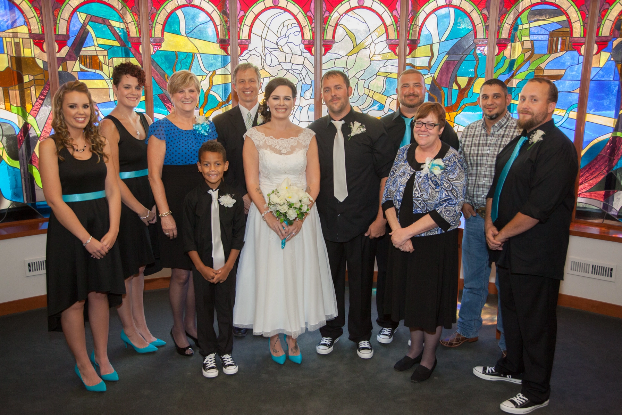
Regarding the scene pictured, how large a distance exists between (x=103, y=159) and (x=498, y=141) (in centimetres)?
274

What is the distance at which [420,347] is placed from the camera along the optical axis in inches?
125

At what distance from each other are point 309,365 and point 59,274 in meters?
1.77

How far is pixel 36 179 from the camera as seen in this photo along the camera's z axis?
4.36 metres

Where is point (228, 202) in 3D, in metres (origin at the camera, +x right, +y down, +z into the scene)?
(-0.54, -0.03, 2.92)

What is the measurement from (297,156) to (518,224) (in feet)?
4.77

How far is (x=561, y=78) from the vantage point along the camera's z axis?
446 centimetres

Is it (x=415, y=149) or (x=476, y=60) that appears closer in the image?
(x=415, y=149)

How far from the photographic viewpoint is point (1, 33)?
4099 millimetres

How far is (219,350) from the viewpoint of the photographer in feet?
10.4

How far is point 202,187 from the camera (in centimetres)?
298

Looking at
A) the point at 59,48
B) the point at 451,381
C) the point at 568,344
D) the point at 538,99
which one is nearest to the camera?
the point at 538,99

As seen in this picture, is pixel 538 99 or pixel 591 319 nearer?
pixel 538 99

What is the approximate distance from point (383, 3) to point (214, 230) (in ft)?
11.2

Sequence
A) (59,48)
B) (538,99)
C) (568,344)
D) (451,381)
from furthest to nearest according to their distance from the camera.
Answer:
1. (59,48)
2. (568,344)
3. (451,381)
4. (538,99)

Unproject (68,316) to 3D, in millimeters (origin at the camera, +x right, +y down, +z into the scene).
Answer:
(-1520, 680, 2786)

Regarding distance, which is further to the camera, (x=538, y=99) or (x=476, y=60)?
(x=476, y=60)

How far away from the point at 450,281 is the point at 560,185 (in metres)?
0.86

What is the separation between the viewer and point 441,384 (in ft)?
9.80

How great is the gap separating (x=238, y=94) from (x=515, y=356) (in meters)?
2.75

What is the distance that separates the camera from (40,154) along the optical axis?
254 cm

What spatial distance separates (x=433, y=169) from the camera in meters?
2.64

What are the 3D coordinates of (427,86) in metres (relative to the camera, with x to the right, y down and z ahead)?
(1.27, -1.32, 4.86)
